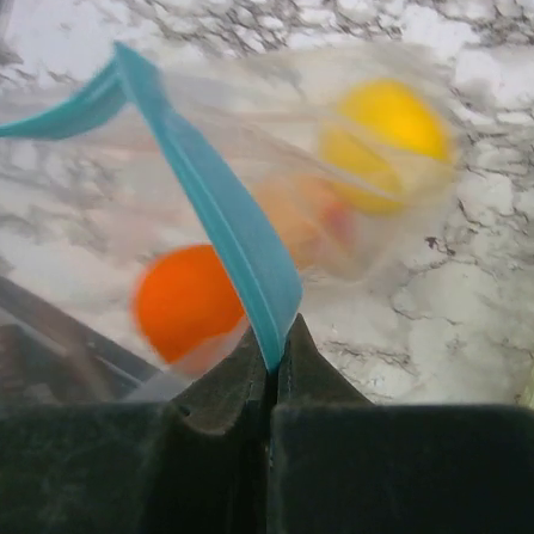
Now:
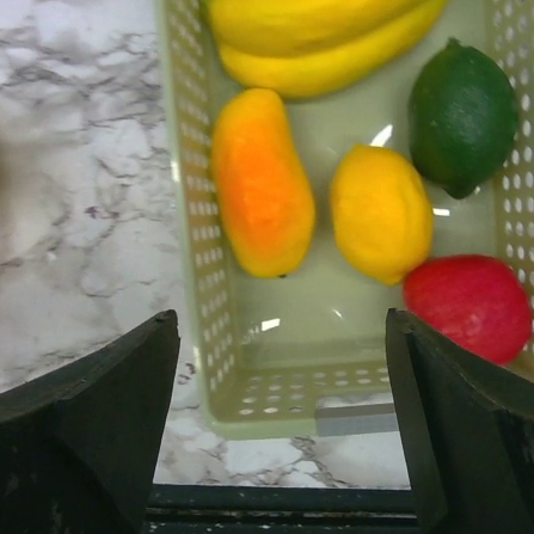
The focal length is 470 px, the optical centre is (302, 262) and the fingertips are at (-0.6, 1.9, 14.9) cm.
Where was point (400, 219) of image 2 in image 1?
out of view
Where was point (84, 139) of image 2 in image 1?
[453, 177]
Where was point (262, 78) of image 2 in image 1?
out of view
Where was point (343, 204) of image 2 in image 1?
out of view
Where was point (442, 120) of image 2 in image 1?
out of view
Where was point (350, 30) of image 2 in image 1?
out of view
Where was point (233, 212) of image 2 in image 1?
out of view
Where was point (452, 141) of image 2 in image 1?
out of view
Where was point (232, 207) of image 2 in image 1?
out of view
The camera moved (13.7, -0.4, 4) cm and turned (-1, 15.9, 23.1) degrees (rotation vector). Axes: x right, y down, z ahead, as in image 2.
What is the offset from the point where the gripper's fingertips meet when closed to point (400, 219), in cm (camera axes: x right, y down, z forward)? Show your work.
Match in image 1: out of view, so can't triangulate
Estimated depth ≈ 27.3 cm
Right of the camera = (x - centre x) · depth / focal length = (400 - 302) · 27.3 / 470 = 5.7 cm
Down from the camera = (y - centre y) · depth / focal length = (219 - 262) · 27.3 / 470 = -2.5 cm
Offset = (right, down, depth) - fingertips = (5.7, -2.5, 27.3) - (-0.6, 1.9, 14.9) = (6.3, -4.4, 12.4) cm
If I closed now, would that point be between the fingertips? no
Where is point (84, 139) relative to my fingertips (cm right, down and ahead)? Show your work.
Match in image 1: (453, 177)
Lens distortion: small
With the camera's turn undone = (453, 177) rotated by (1, -15.9, -23.1) degrees = (277, 147)
Parallax in x = 277 - 84 = 193 px
Pixels from centre = 277 - 302 = -25 px
Depth = (focal length · move right - pixels from centre · move ahead) / parallax = (470 · 13.7 - (-25) · 4) / 193 = (6439 - (-100)) / 193 = 6539 / 193 = 33.9 cm
Right of the camera ≈ -15.9 cm
Down from the camera ≈ -9.0 cm
Offset = (right, down, depth) - fingertips = (-15.9, -9.0, 33.9) - (-0.6, 1.9, 14.9) = (-15.3, -10.9, 19.0) cm
If I closed now, would that point be between the fingertips? no
